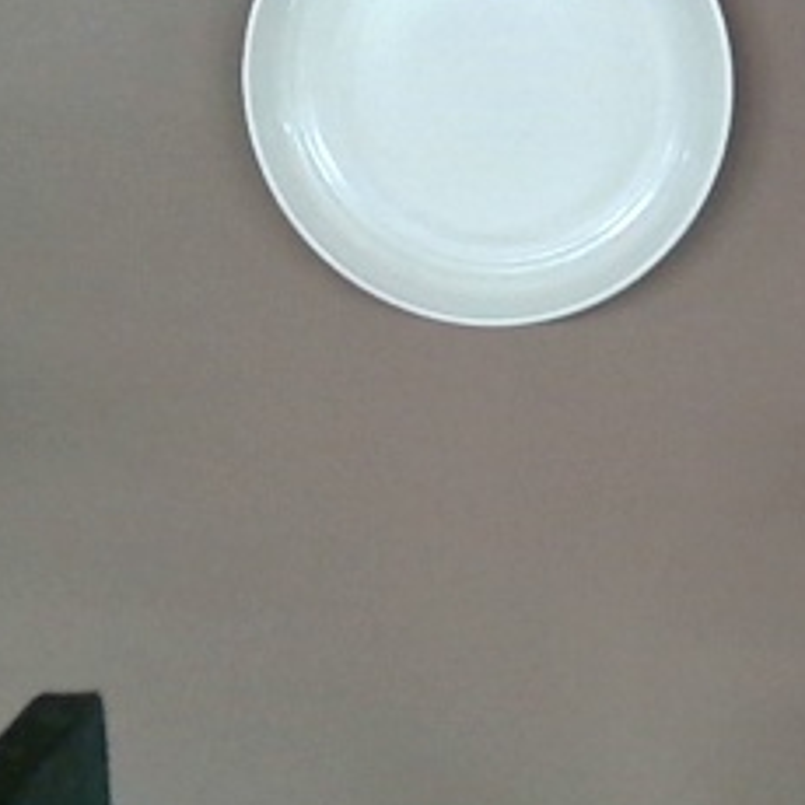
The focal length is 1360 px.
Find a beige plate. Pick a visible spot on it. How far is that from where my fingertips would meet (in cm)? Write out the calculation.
Where the fingertips would meet: at (518, 733), depth ≈ 16.4 cm
Beige plate: at (488, 78), depth ≈ 56.8 cm
Forward = object depth - fingertip depth = 56.8 - 16.4 = 40.4 cm
Right of the fingertips ≈ -3.9 cm
Down from the fingertips ≈ -12.7 cm
Total distance = √(forward² + right² + down²) = √(40.4² + (-3.9)² + (-12.7)²) = 42.5 cm
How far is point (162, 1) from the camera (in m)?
0.572
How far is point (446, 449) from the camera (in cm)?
61.5
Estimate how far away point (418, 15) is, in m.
0.563
